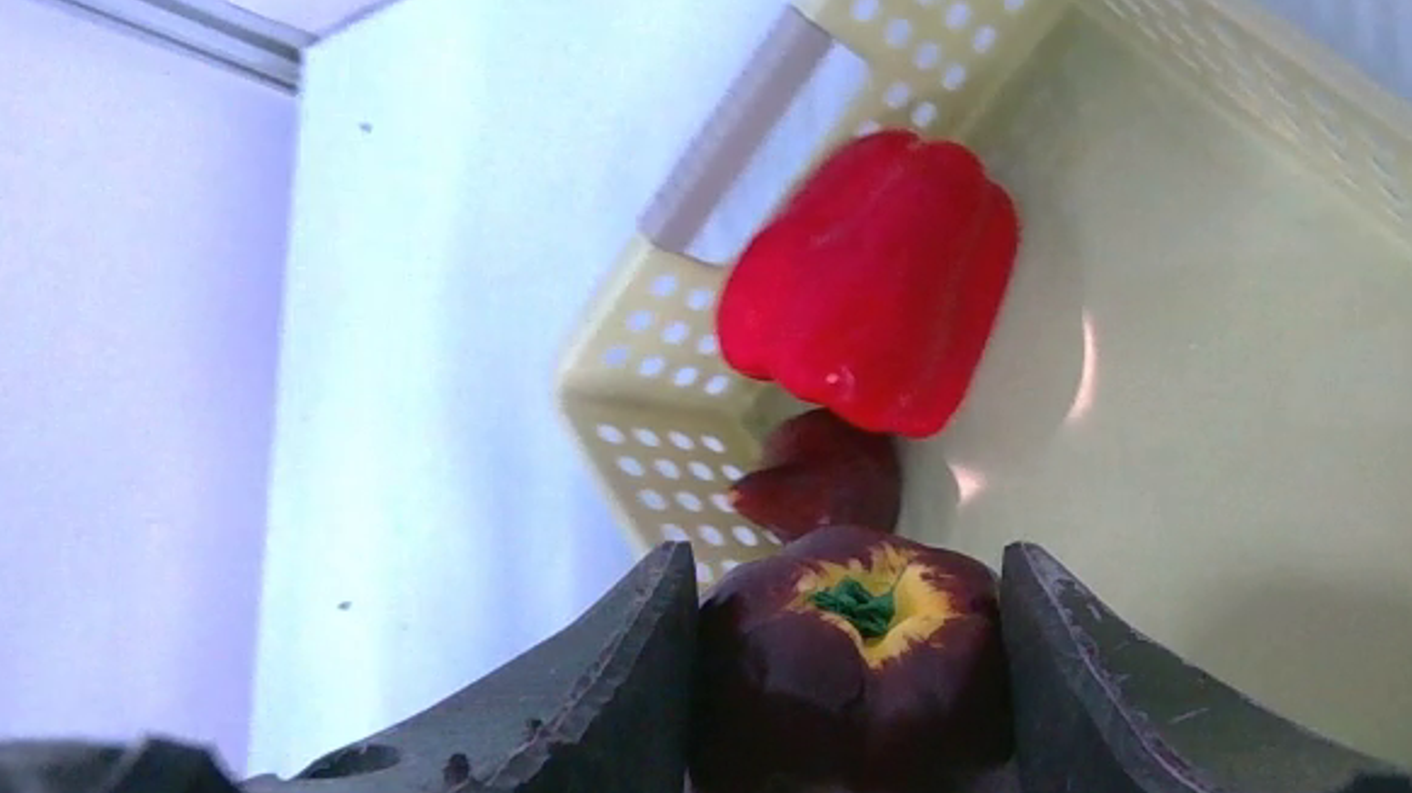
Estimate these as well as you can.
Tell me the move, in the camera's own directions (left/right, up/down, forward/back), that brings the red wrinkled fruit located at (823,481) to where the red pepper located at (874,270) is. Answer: 15 millimetres right, 59 millimetres up and 22 millimetres back
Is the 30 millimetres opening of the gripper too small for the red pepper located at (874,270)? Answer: yes
